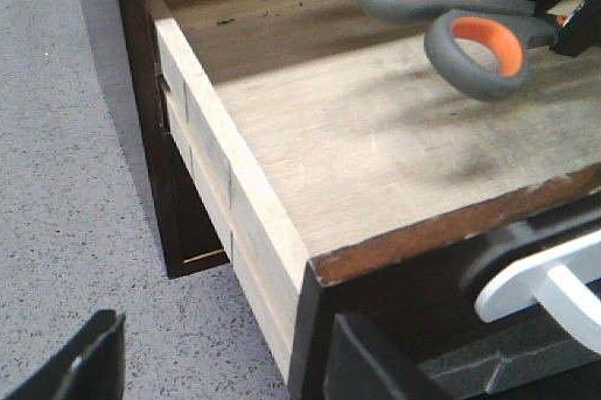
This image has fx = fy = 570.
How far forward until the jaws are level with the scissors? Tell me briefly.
15.5 cm forward.
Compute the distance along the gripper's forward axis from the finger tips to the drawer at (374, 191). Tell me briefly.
It's 14.3 cm.
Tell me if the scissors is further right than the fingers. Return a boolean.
True
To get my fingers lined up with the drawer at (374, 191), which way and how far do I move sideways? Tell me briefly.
Around 6.8 cm right.
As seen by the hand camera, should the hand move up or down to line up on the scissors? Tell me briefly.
In the picture, up.
